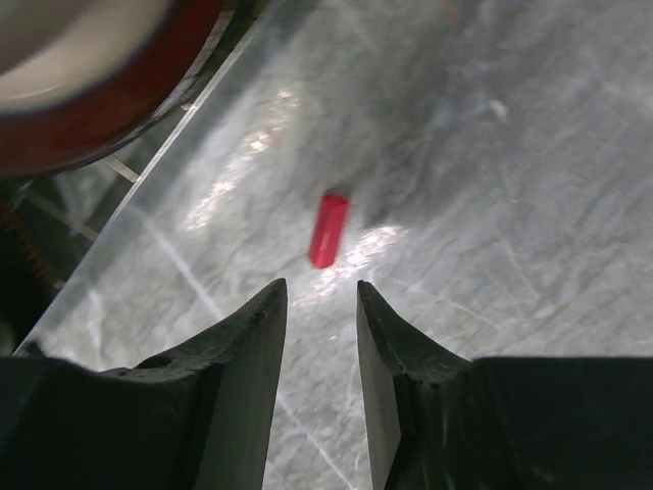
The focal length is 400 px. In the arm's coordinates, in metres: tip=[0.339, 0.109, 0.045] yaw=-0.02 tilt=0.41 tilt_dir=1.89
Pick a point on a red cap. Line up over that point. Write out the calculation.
Red cap: at (328, 230)
Spot straight below the gripper: (331, 259)
Error right in the picture ≈ -0.001 m
Error up in the picture ≈ 0.014 m
Picture right, in the arm's axes = (cos(yaw), sin(yaw)) = (cos(-0.02), sin(-0.02)) = (1.000, -0.020)
Picture up, in the arm's axes = (-sin(yaw), cos(yaw)) = (0.020, 1.000)
Move = error right × picture right + error up × picture up = -0.001 × (1.000, -0.020) + 0.014 × (0.020, 1.000) = (-0.001, 0.014) m
Target = tip + move = (0.339, 0.109) + (-0.001, 0.014) = (0.338, 0.123) m
Length of the move = √((-0.001)² + 0.014²) = 0.014 m
Lined up to begin with (within 0.02 m)? 0.014 < 0.02, so yes
